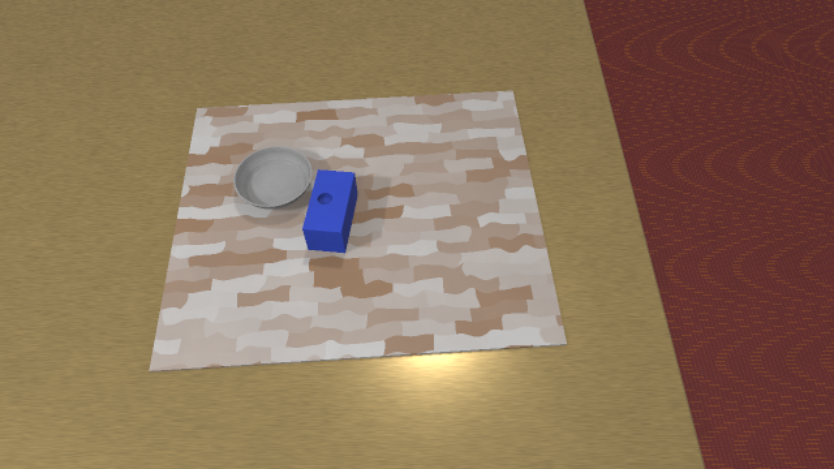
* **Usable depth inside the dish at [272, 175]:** 1.5 centimetres
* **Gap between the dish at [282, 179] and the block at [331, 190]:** 0.9 centimetres
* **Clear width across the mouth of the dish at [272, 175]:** 7.5 centimetres
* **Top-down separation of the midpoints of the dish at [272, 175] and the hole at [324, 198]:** 7.2 centimetres
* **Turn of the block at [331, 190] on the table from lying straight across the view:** 83°
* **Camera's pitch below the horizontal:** 56°
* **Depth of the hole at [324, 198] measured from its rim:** 0.5 centimetres
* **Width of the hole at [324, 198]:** 1.4 centimetres
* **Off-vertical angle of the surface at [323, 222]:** 90°
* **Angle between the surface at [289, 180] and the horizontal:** 0°
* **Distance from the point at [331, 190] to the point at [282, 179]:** 7.8 centimetres
